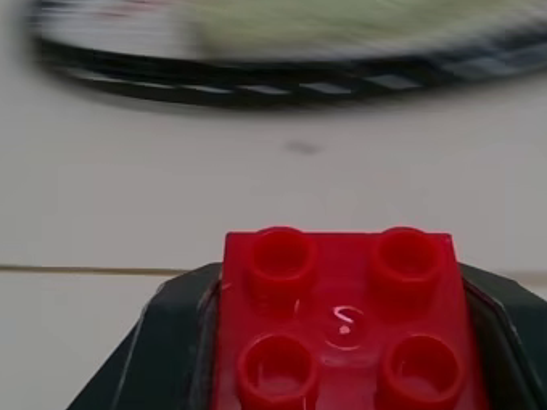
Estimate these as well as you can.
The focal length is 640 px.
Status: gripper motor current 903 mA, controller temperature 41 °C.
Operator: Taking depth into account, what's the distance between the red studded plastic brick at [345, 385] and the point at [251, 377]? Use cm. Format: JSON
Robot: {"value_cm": 1.1}
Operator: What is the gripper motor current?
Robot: 903 mA
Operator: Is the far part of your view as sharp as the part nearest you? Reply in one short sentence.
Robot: No, the far part is noticeably blurrier than the part nearest you.
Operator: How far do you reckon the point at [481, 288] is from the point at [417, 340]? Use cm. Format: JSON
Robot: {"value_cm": 1.3}
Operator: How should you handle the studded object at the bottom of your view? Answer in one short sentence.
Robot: Hold it firmly by its opposite flat sides so it doesn't slip or twist.
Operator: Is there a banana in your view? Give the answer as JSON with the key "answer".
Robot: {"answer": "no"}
